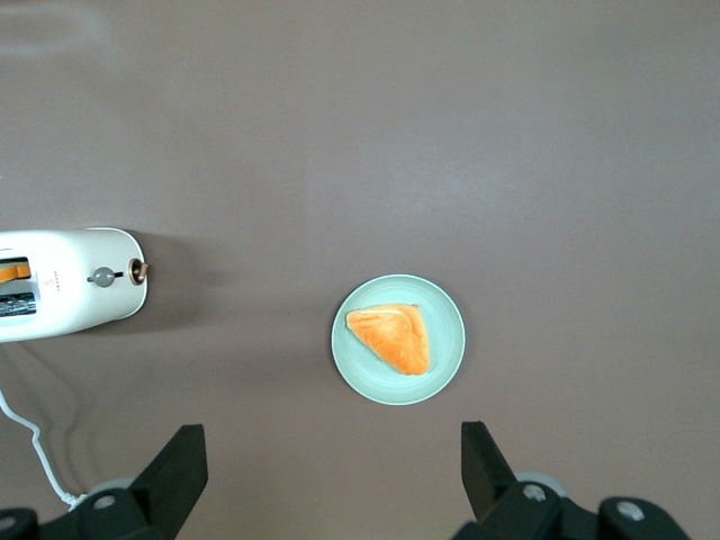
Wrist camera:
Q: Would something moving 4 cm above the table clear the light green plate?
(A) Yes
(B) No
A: A
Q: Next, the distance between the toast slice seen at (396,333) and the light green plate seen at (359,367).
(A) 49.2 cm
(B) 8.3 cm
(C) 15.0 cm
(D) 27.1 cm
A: B
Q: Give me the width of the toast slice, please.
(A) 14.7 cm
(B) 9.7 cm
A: B
